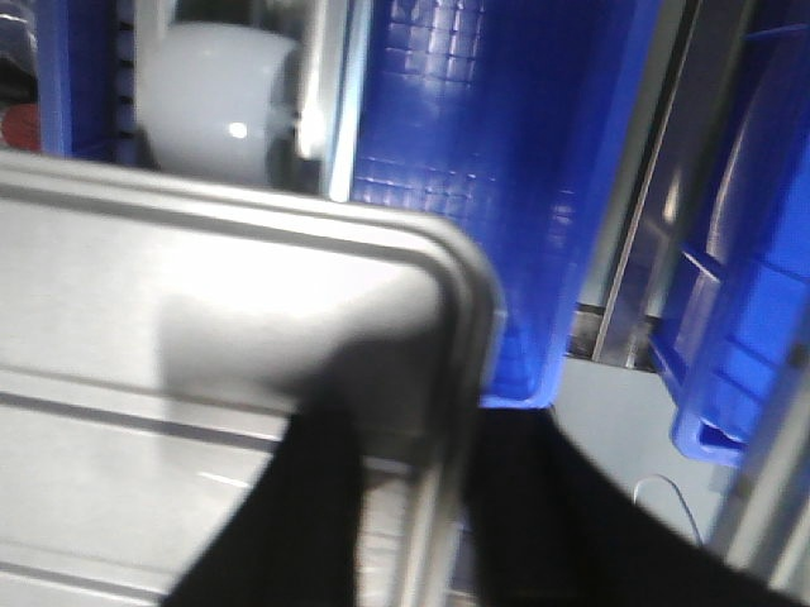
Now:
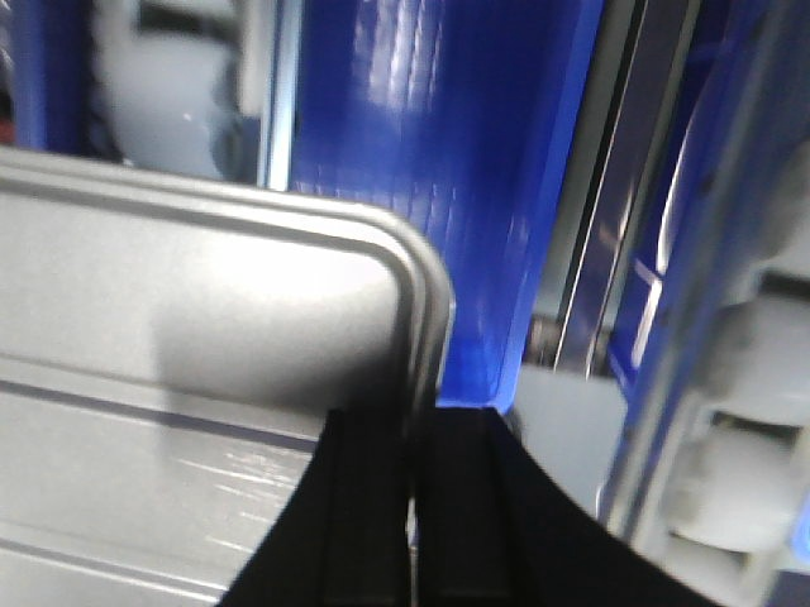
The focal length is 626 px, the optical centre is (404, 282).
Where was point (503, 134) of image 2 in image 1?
[545, 118]
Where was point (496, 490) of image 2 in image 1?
on the gripper
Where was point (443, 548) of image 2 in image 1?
on the gripper
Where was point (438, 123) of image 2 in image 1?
[477, 106]
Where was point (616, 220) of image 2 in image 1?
[664, 207]
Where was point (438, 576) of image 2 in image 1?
on the gripper
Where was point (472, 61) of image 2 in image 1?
[514, 41]
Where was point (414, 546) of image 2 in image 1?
on the gripper
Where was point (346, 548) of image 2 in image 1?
on the gripper
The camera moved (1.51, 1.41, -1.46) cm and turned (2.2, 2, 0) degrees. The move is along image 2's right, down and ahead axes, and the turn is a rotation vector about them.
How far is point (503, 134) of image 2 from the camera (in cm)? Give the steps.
Match in image 1: (545, 118)
Lens distortion: small
Corrected for the turn = (545, 118) rotated by (-2.2, -2, 0) degrees = (521, 145)
Disparity in x = 521 − 503 = 18 px
Pixels from centre = 521 − 404 = 117 px
Depth = (focal length × move right − pixels from centre × move ahead) ÷ disparity = (626 × 1.51 − 117 × (-1.46)) ÷ 18 = (945.26 − (-170.82)) ÷ 18 = 1116.08 ÷ 18 = 62.0 cm
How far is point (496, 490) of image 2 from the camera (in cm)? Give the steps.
Match in image 1: it moves with the camera, so can't triangulate
Depth by eye ≈ 9.1 cm
